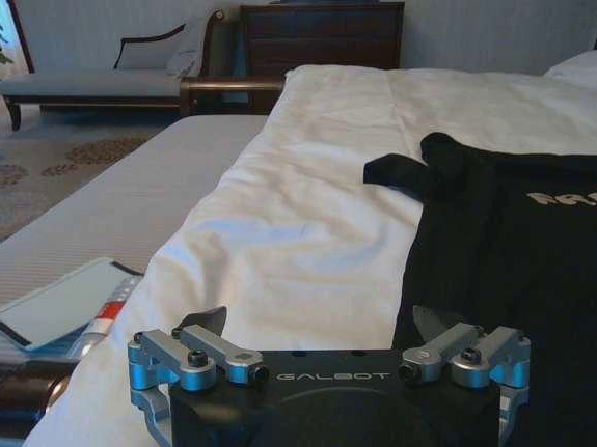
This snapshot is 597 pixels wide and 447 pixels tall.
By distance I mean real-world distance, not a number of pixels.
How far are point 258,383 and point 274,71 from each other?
3.21m

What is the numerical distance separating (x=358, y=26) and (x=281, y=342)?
300.8cm

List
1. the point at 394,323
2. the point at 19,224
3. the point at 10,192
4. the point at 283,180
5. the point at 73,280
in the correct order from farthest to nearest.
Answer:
the point at 10,192 → the point at 19,224 → the point at 73,280 → the point at 283,180 → the point at 394,323

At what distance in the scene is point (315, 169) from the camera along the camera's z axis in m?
0.62

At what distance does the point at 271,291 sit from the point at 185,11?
12.021ft

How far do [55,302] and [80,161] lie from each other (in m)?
2.29

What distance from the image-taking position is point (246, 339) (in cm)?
33.1

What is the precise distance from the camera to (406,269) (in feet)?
1.25

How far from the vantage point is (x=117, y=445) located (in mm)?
244

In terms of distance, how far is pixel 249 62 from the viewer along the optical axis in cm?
308.6

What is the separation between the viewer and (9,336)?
551 millimetres

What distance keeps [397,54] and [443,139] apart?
260.2 centimetres

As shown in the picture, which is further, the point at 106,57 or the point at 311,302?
the point at 106,57

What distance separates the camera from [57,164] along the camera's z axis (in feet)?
8.34

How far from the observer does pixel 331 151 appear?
0.68m

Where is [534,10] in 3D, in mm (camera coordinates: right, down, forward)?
(1836, -1659, 3143)

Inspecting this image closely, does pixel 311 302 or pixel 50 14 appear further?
pixel 50 14

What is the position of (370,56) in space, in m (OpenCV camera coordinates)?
(0.525, -1.224, 2.973)

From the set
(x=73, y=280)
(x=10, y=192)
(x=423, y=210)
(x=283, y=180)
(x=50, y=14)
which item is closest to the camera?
(x=423, y=210)

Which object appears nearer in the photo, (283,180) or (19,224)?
(283,180)

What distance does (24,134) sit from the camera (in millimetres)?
3143

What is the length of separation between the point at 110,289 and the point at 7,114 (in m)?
4.06

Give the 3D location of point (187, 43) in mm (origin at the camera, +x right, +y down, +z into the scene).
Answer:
(-842, -1373, 3082)
